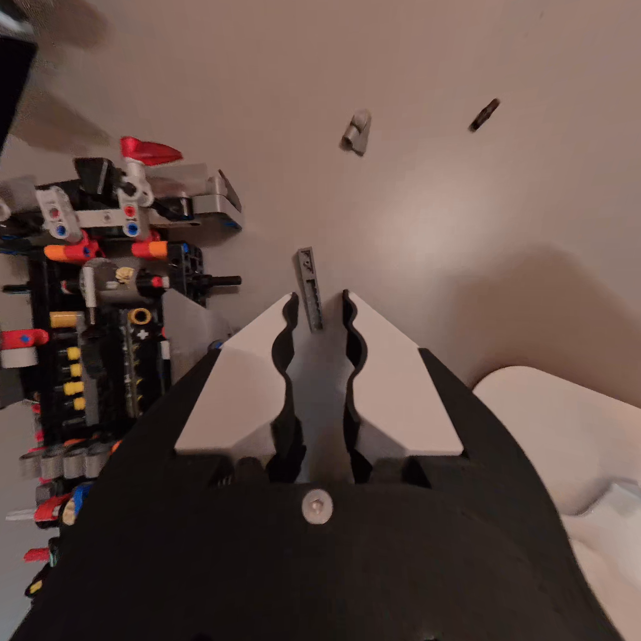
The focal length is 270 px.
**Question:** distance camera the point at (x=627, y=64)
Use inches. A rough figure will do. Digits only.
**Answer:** 6

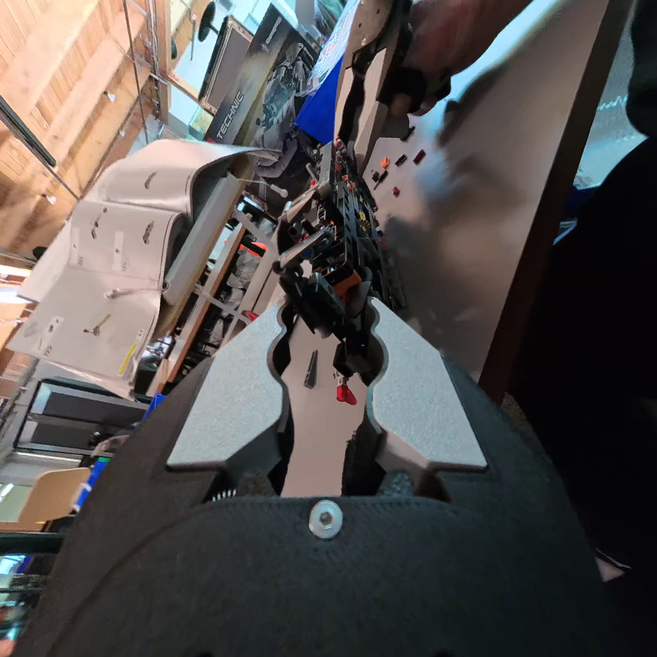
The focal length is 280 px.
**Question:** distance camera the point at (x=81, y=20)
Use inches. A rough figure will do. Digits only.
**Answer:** 137

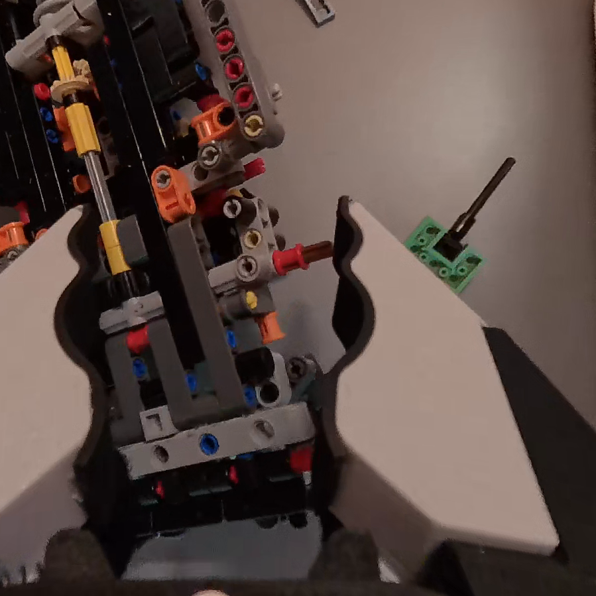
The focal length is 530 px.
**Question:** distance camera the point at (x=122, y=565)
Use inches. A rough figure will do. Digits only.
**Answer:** 7

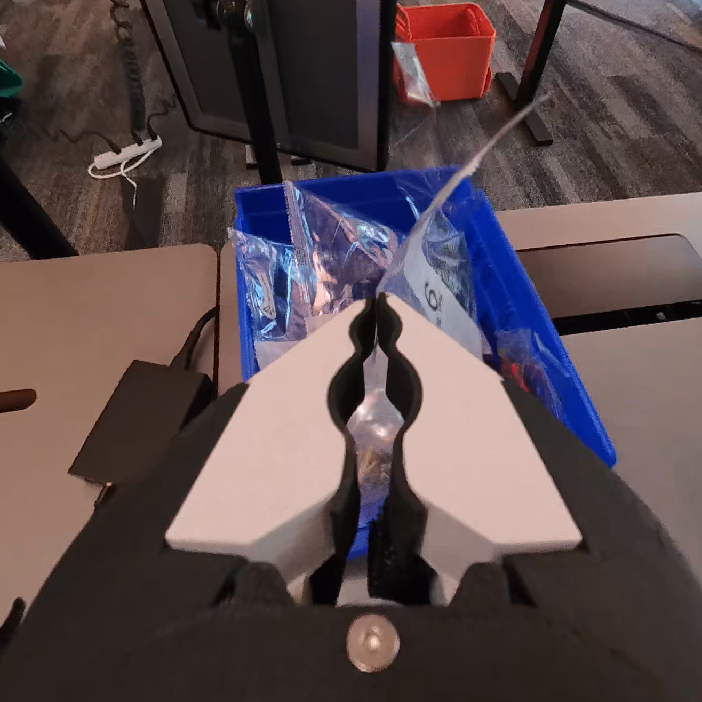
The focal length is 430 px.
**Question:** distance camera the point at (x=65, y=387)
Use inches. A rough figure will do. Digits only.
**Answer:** 16

